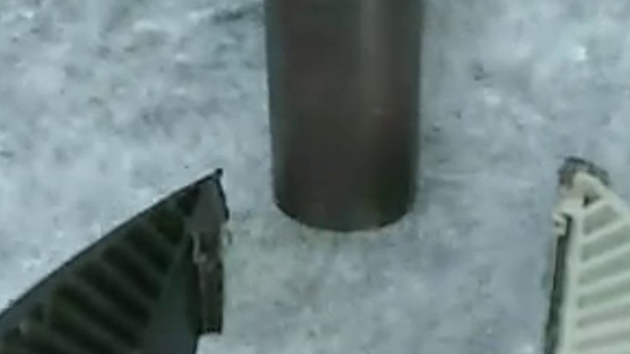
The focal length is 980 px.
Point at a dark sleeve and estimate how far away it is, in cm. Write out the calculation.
Pixel: (344, 66)
Opposite edges: (267, 66), (421, 66)
Apparent span = 421 − 267 = 154 px
True span ≈ 1.7 cm
Distance from the camera = focal length × true span / apparent span = 980 × 1.7 / 154 = 10.8 cm
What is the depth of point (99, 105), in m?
0.126
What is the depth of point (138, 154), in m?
0.129
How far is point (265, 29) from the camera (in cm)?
11.2
